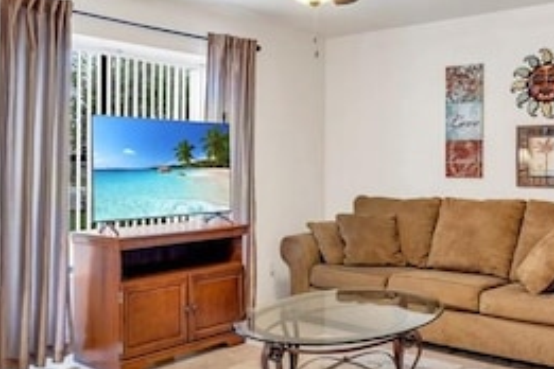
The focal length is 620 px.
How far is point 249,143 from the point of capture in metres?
4.78

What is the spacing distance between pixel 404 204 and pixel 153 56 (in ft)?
7.37

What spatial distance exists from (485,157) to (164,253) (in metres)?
2.55

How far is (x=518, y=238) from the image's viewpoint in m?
4.35

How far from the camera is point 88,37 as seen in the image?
12.9ft

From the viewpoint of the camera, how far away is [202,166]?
4232 mm

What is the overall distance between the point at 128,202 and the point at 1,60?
1.08 metres

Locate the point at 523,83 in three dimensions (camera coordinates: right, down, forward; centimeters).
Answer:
(185, -76, 463)

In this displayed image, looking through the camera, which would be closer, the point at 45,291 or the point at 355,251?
the point at 45,291

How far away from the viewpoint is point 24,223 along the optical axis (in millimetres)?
3483

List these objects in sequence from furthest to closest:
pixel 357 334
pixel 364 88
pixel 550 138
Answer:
pixel 364 88, pixel 550 138, pixel 357 334

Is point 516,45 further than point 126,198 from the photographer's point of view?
Yes

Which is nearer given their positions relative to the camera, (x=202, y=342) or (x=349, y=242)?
(x=202, y=342)

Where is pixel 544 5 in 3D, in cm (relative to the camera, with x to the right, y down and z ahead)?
(195, -131, 449)

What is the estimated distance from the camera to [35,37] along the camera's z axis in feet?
11.5

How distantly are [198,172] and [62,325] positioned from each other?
128cm

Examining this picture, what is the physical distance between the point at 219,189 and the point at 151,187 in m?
0.60

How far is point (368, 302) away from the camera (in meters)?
3.42

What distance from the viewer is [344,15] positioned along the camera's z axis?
487 cm

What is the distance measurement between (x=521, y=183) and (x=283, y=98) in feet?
6.68

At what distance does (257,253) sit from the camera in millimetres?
5119

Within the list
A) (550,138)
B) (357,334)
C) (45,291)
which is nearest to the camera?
(357,334)

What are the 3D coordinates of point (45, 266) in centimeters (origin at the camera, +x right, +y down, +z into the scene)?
(-133, 47, 359)
